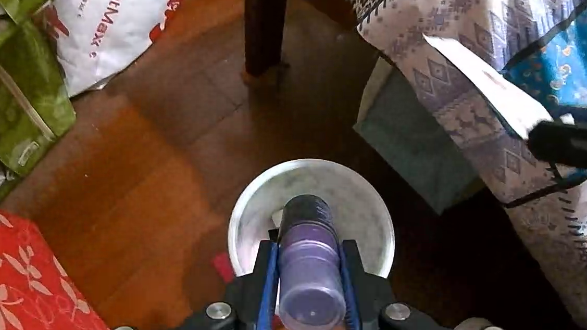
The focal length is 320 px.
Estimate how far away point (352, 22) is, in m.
0.296
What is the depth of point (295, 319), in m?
0.091
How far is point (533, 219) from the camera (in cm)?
25.1
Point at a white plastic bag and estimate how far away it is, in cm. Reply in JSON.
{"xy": [116, 10], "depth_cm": 48.9}
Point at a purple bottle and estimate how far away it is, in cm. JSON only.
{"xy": [313, 306], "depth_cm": 9.0}
